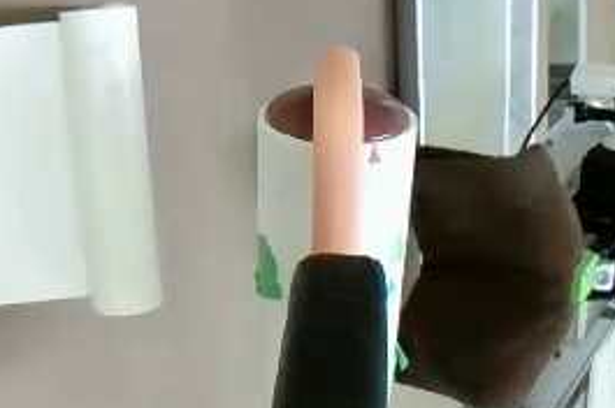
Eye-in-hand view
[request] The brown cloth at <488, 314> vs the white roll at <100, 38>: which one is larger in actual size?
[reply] The brown cloth.
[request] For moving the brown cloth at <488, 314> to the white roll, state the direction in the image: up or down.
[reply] Up.
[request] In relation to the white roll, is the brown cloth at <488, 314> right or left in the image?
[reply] Right.
